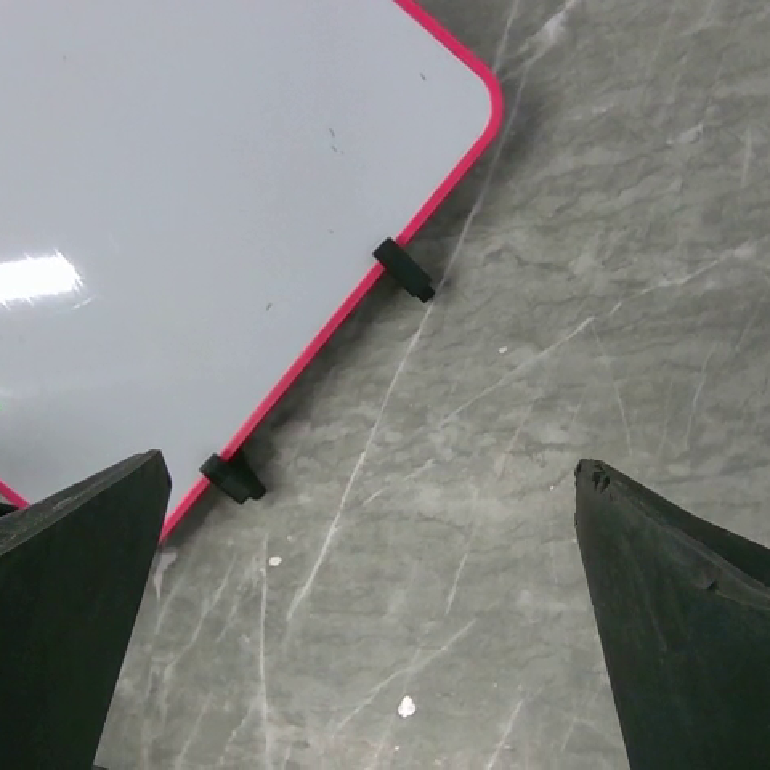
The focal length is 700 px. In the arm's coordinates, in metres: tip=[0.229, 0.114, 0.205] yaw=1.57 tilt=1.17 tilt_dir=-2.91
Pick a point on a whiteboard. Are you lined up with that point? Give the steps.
Whiteboard: at (93, 196)
Where the gripper would land if lowered straight down: (586, 514)
Offset right in the picture ≈ -0.219 m
Offset up in the picture ≈ 0.164 m
Picture right, in the arm's axes = (cos(yaw), sin(yaw)) = (cos(1.57), sin(1.57)) = (0.001, 1.000)
Picture up, in the arm's axes = (-sin(yaw), cos(yaw)) = (-1.000, 0.001)
Move = offset right * picture right + offset up * picture up = -0.219 * (0.001, 1.000) + 0.164 * (-1.000, 0.001) = (-0.164, -0.219) m
New position = tip + move = (0.229, 0.114) + (-0.164, -0.219) = (0.065, -0.105) m
Length of the move = sqrt((-0.164)^2 + (-0.219)^2) = 0.274 m
Lined up (within 0.02 m)? 0.274 >= 0.02, so no
